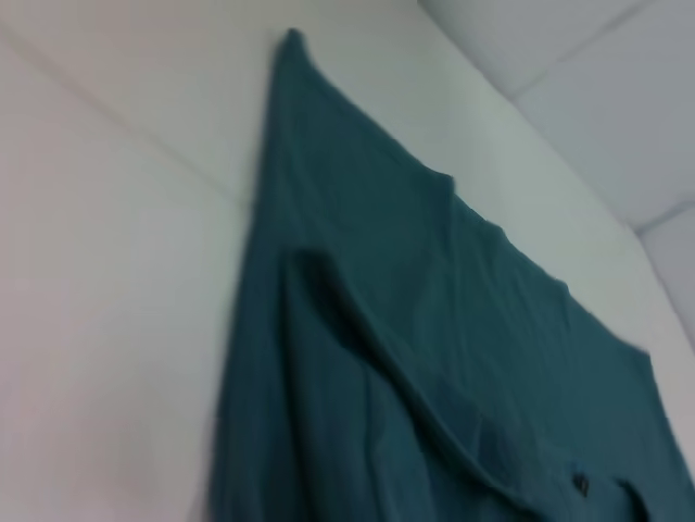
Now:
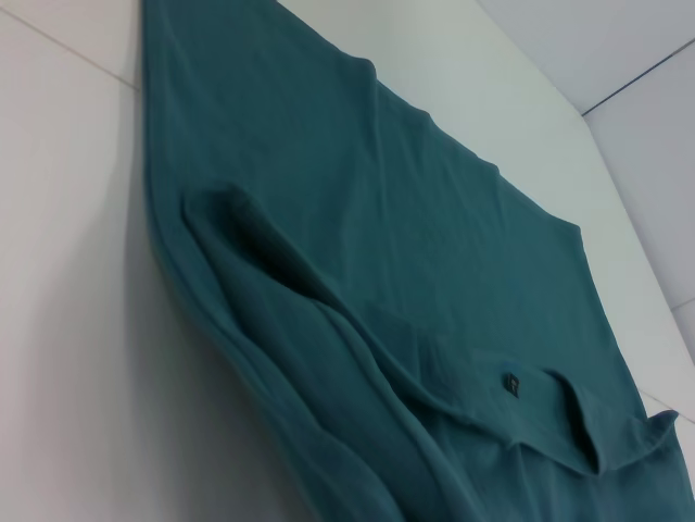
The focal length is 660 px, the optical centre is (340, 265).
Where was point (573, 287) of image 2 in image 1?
[643, 410]
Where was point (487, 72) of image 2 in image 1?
[550, 191]
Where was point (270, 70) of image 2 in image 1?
[362, 179]
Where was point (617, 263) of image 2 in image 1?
[683, 389]
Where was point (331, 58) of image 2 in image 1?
[414, 171]
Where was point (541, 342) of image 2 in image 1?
[615, 465]
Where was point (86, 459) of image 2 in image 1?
out of view
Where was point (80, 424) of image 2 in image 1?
out of view
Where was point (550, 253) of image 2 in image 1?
[618, 373]
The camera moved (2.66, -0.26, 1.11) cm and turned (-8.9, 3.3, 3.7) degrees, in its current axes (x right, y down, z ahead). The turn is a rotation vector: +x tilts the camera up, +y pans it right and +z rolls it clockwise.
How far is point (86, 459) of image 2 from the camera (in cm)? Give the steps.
In image 1: out of view, so can't triangulate
Estimated depth: about 20.8 cm
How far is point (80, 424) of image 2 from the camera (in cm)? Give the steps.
In image 1: out of view, so can't triangulate
Estimated depth: about 21.2 cm
